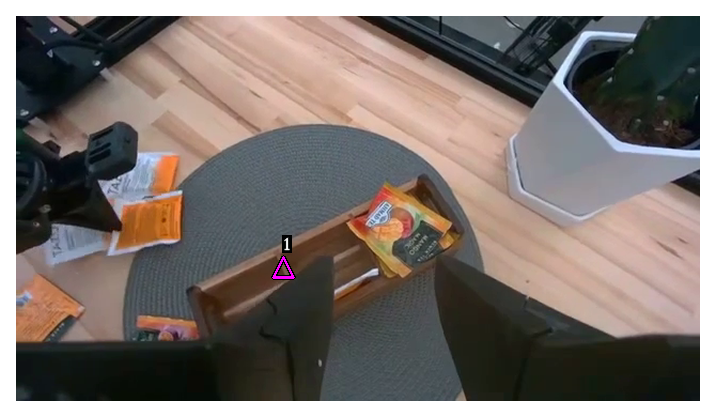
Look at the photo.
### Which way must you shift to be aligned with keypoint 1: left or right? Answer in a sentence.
It's left for keypoint 1.

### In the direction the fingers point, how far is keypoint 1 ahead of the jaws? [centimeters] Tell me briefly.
Around 18.5 cm to go.

